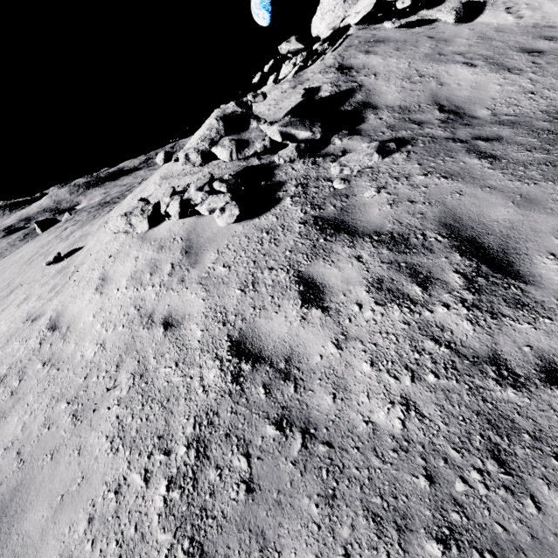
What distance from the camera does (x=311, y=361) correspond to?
2.87 metres

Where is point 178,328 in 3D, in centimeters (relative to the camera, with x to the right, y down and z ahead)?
(-135, 66, 375)

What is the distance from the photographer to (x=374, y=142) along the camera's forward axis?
5.09 meters

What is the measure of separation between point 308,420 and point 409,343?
1205 millimetres

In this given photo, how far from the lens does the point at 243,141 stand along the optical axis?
582cm

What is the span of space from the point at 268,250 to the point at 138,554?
11.1ft

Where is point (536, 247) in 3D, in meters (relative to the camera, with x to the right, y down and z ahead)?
(2.71, -0.33, 2.95)

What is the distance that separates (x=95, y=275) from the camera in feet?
18.2

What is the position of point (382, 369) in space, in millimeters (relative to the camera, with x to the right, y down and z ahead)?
(968, 847, 2620)

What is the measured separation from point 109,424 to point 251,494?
1902 millimetres

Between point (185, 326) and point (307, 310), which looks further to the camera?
point (185, 326)

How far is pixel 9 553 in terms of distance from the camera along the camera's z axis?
8.11 ft

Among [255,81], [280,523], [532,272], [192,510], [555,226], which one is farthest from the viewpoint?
[255,81]

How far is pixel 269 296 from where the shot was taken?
361cm

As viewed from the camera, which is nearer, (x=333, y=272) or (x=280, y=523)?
(x=280, y=523)

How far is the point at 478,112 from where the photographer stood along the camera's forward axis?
5413 mm

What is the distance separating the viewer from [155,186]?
7236 millimetres

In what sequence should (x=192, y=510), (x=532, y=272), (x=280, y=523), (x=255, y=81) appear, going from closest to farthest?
(x=280, y=523) < (x=192, y=510) < (x=532, y=272) < (x=255, y=81)

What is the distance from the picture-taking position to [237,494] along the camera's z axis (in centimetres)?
223

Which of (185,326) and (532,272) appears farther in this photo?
(185,326)

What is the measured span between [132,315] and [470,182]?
530cm

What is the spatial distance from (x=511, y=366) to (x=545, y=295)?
851mm

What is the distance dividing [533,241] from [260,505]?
3677 mm
